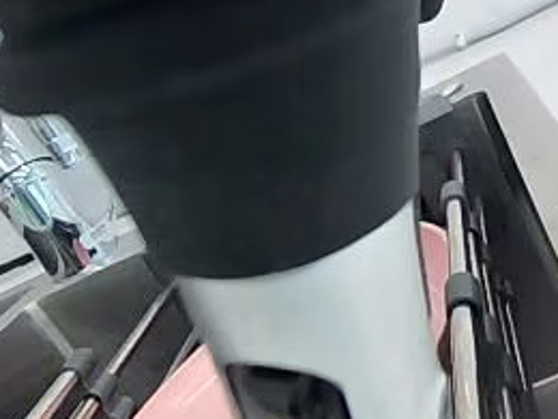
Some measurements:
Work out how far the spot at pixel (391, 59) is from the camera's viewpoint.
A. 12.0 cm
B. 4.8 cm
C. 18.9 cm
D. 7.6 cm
B.
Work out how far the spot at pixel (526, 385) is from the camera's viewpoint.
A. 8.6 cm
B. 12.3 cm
A.
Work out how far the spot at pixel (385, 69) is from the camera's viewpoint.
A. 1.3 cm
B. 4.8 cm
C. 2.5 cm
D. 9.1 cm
B.
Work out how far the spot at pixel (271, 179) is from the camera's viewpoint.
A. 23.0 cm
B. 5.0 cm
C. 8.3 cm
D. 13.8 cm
B.
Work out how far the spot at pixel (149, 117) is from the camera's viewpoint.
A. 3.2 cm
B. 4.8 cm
B.
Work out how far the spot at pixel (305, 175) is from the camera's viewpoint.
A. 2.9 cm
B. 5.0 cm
B.
